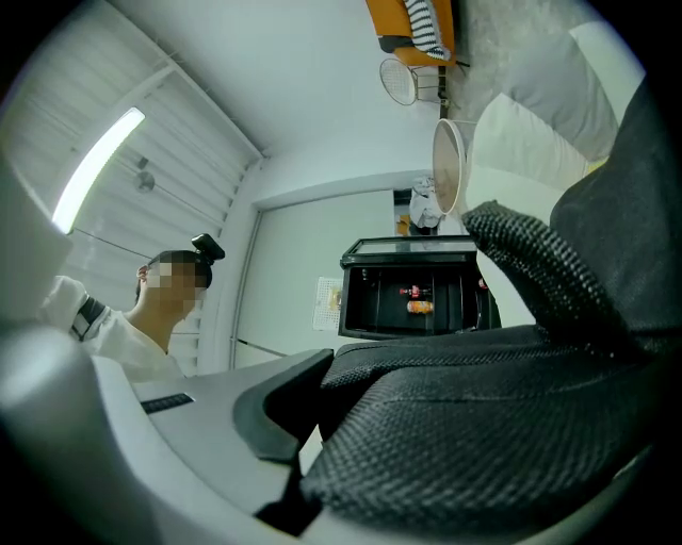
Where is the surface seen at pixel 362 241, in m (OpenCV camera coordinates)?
(0.168, -0.195, 1.086)

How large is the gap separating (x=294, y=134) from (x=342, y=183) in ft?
4.378

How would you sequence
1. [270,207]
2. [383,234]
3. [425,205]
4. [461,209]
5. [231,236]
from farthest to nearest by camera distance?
[270,207] > [231,236] > [383,234] > [425,205] > [461,209]

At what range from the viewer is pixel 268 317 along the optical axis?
1634 millimetres

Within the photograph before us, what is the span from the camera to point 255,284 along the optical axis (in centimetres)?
182.7

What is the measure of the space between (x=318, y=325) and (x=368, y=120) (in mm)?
2499

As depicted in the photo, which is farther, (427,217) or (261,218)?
(261,218)

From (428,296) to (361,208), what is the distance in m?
1.158

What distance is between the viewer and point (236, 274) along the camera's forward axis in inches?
72.36

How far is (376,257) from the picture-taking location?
29.38 inches

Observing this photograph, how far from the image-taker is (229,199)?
6.498ft

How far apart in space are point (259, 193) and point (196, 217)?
896mm

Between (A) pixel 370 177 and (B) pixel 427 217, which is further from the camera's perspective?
(A) pixel 370 177

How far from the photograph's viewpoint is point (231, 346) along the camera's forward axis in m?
1.675

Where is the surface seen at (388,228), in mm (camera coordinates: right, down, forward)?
(468, -385, 1440)

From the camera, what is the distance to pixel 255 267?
1.906 meters

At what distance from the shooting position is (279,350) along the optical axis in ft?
4.855
